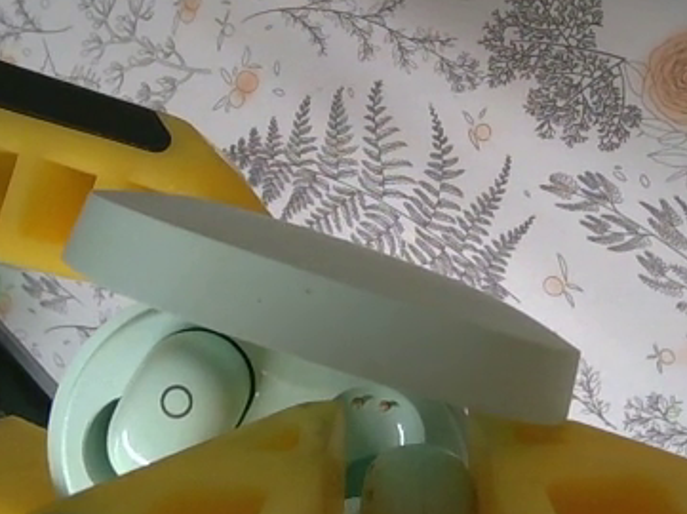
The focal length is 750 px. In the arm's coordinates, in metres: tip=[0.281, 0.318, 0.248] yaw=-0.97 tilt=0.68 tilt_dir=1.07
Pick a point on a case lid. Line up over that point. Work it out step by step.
Case lid: at (278, 284)
Spot straight below the gripper: (405, 433)
Error right in the picture ~ -0.001 m
Error up in the picture ~ 0.019 m
Picture right, in the arm's axes = (cos(yaw), sin(yaw)) = (cos(-0.97), sin(-0.97)) = (0.565, -0.825)
Picture up, in the arm's axes = (-sin(yaw), cos(yaw)) = (0.825, 0.565)
Move = error right * picture right + error up * picture up = -0.001 * (0.565, -0.825) + 0.019 * (0.825, 0.565) = (0.015, 0.012) m
Target = tip + move = (0.281, 0.318) + (0.015, 0.012) = (0.296, 0.330) m
Distance to move = sqrt(0.015**2 + 0.012**2) = 0.019 m
Already lined up (within 0.02 m)? 0.019 < 0.02, so yes
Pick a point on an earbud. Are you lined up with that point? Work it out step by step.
Earbud: at (189, 393)
Spot straight below the gripper: (405, 433)
Error right in the picture ~ -0.025 m
Error up in the picture ~ 0.005 m
Picture right, in the arm's axes = (cos(yaw), sin(yaw)) = (cos(-0.97), sin(-0.97)) = (0.565, -0.825)
Picture up, in the arm's axes = (-sin(yaw), cos(yaw)) = (0.825, 0.565)
Move = error right * picture right + error up * picture up = -0.025 * (0.565, -0.825) + 0.005 * (0.825, 0.565) = (-0.010, 0.023) m
Target = tip + move = (0.281, 0.318) + (-0.010, 0.023) = (0.271, 0.341) m
Distance to move = sqrt((-0.010)**2 + 0.023**2) = 0.025 m
Lined up (within 0.02 m)? 0.025 >= 0.02, so no
